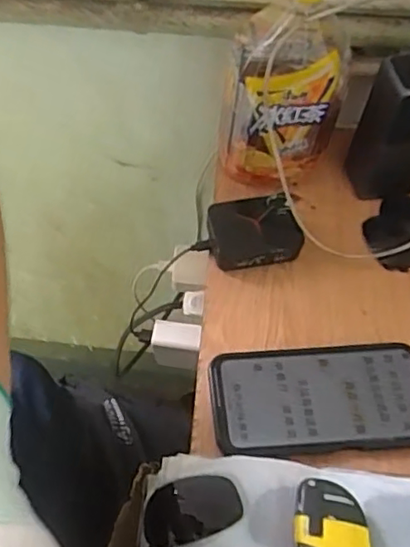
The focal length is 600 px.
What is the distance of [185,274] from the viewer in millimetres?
615

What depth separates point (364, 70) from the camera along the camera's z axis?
0.579 meters

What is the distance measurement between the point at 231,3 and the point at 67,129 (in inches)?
10.50

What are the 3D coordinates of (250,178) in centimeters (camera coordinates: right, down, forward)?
(4.1, -9.1, 57.9)

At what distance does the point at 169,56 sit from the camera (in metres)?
0.570

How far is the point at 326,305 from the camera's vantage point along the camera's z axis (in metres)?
0.525

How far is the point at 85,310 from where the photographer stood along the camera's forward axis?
1051 mm

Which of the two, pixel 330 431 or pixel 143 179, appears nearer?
pixel 330 431

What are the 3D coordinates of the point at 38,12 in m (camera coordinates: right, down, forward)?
(-0.151, -0.235, 0.530)

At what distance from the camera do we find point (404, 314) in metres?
0.523

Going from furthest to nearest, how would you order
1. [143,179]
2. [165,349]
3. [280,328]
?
[143,179], [165,349], [280,328]

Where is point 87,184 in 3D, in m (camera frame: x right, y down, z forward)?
(-0.157, -0.118, 0.785)

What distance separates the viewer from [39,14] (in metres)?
0.533

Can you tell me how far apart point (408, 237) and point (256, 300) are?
15.2 centimetres

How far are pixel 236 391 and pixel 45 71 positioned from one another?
38.9cm

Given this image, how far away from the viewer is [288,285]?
0.536m

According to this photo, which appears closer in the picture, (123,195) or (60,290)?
(123,195)

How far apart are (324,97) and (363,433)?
10.44 inches

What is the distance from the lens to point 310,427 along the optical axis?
0.453 meters

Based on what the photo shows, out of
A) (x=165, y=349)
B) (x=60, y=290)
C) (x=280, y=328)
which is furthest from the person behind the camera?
(x=60, y=290)

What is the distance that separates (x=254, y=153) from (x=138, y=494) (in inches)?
12.12

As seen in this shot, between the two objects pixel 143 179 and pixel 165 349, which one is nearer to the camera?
pixel 165 349

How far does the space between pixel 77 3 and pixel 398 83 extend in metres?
0.281
